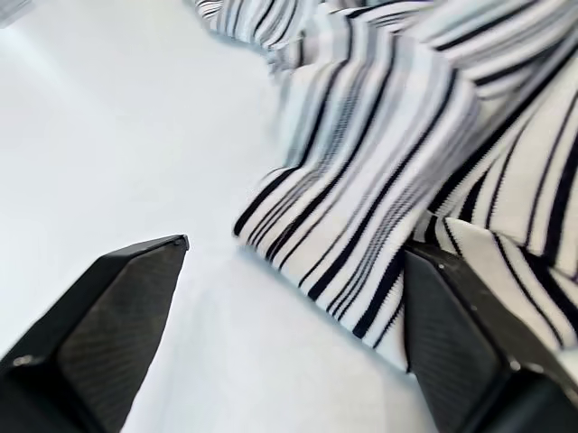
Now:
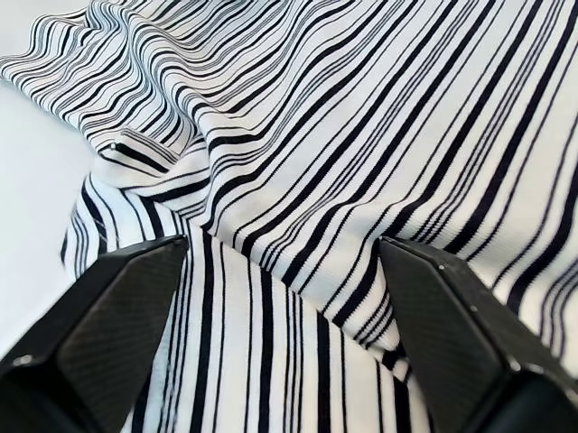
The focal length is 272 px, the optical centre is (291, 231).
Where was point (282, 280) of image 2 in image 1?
moved
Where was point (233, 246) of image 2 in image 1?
moved
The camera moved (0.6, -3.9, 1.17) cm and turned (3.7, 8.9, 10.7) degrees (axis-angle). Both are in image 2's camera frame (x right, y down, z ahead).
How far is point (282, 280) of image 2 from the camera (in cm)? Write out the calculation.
Match in image 1: it moved, so can't triangulate
Depth: about 9.9 cm
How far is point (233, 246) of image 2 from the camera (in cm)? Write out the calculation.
Match in image 1: it moved, so can't triangulate
Depth: about 10.9 cm
